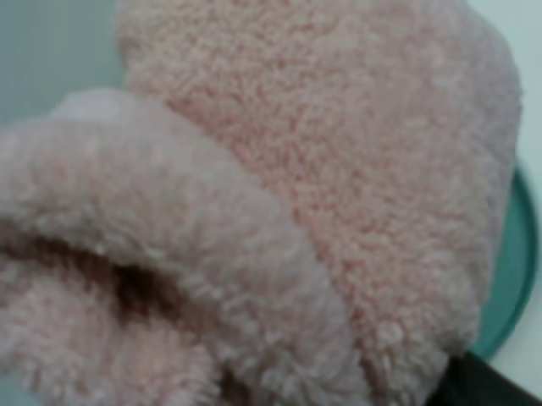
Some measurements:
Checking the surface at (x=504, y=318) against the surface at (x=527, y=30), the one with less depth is the surface at (x=504, y=318).
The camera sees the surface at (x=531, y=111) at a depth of 39.5 centimetres.
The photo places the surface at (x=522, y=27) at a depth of 42.3 centimetres.
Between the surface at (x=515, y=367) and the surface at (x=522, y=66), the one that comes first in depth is the surface at (x=515, y=367).
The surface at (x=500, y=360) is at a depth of 34.6 centimetres.
